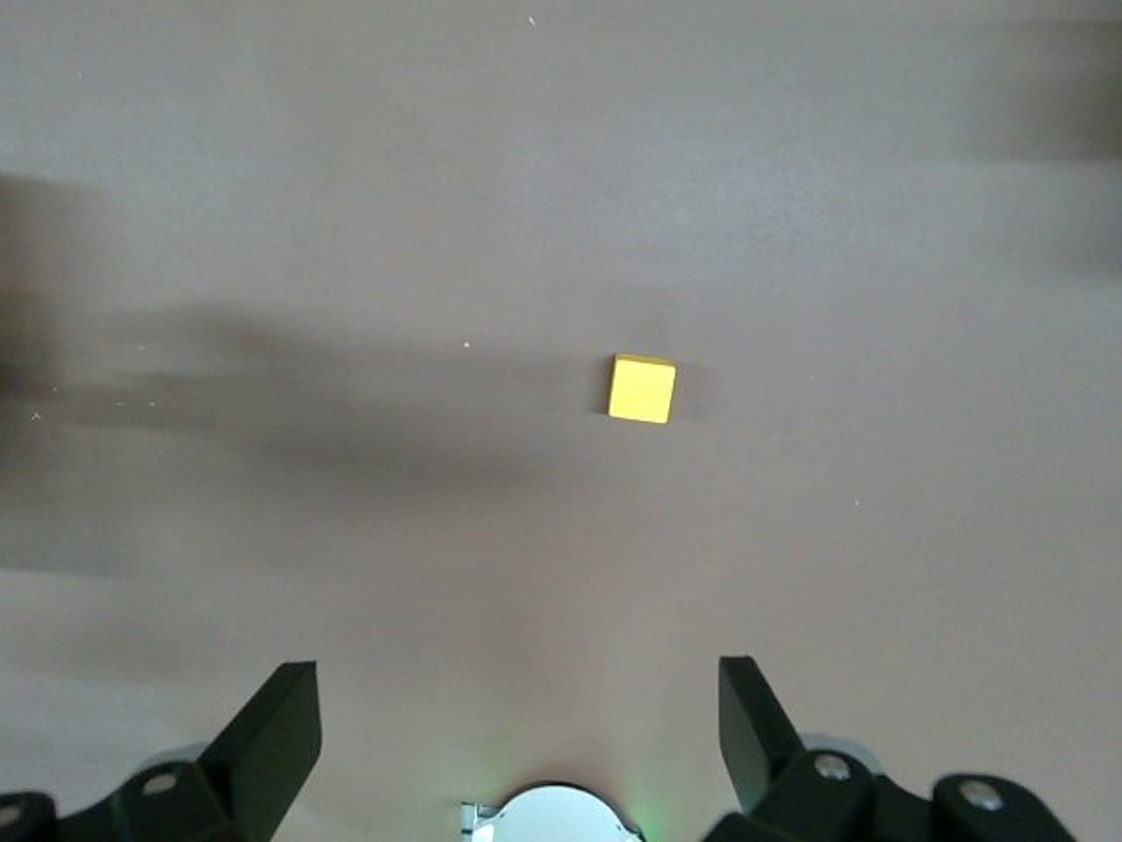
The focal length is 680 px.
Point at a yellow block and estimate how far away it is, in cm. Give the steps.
Location: (644, 378)
Endpoints: (637, 420), (646, 358)
Size in pixels = sqrt((646 - 637)^2 + (420 - 358)^2) = 63 px
True size: about 5.3 cm
Distance = focal length * true size / size in pixels = 680 * 5.3 / 63 = 57.2 cm
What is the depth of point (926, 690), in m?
0.666
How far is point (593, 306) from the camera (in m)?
0.601
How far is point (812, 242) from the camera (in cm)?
57.4
